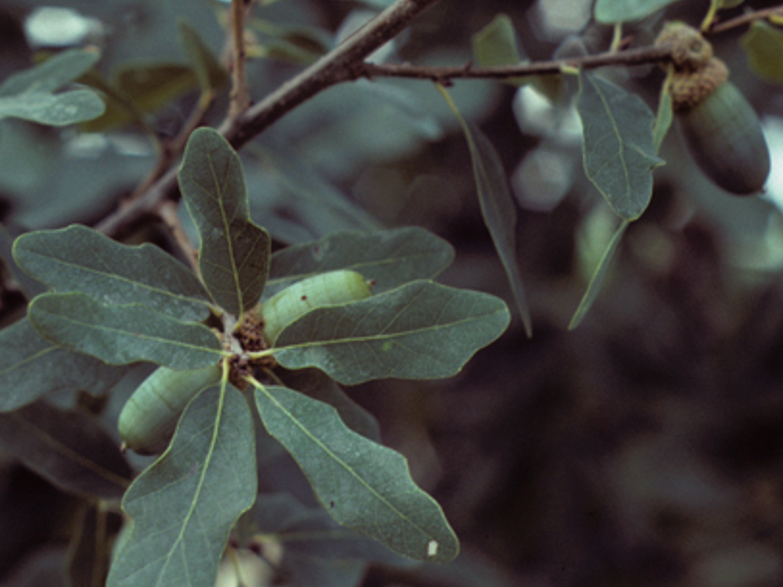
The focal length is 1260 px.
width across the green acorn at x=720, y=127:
1.3 cm
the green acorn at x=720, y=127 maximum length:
2.3 cm
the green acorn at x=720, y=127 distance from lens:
21.1 cm
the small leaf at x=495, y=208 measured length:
4.5 cm
